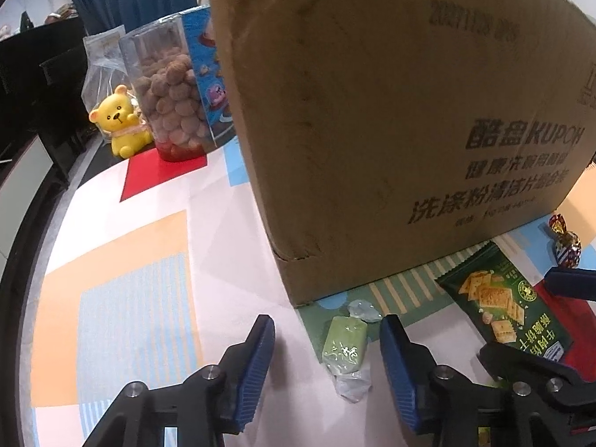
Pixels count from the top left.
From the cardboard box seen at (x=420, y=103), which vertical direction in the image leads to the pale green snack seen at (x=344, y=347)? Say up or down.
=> down
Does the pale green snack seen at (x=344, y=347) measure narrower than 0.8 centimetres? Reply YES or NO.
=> NO
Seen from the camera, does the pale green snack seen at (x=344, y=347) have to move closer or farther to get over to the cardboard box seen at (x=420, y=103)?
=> closer
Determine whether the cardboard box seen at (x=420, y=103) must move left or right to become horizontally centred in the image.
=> left
